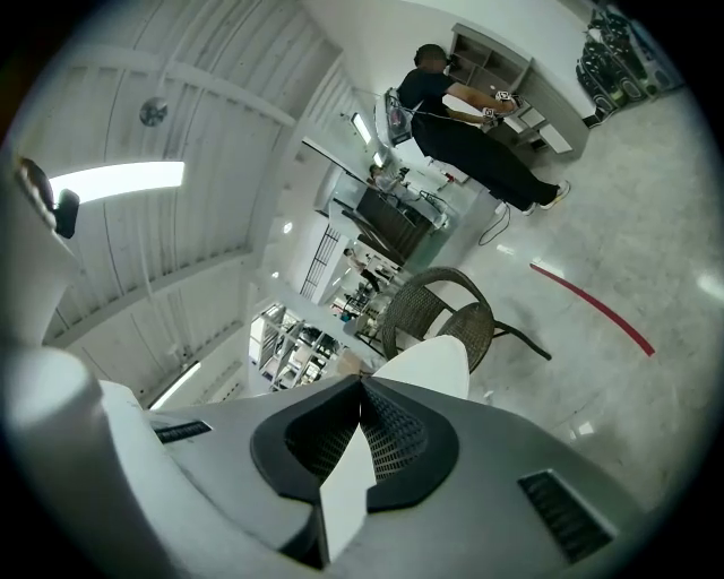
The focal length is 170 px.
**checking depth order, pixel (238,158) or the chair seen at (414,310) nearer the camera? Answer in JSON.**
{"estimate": "chair seen at (414,310)"}

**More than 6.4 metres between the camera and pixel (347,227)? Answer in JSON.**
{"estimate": false}

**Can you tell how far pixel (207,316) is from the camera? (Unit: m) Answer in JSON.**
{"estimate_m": 2.11}

